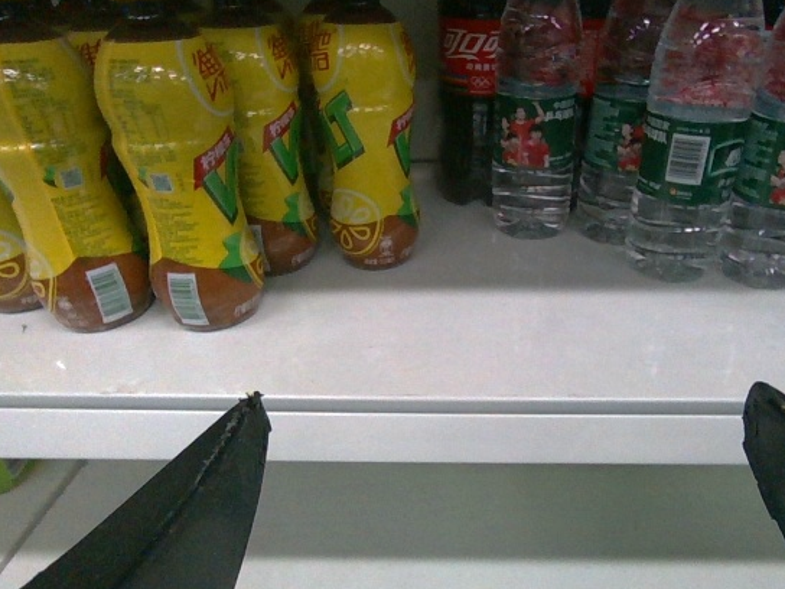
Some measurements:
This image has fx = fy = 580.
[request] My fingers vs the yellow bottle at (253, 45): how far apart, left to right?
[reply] Left by 12.3 centimeters.
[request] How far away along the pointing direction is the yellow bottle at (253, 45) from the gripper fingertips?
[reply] Approximately 29.7 centimeters.
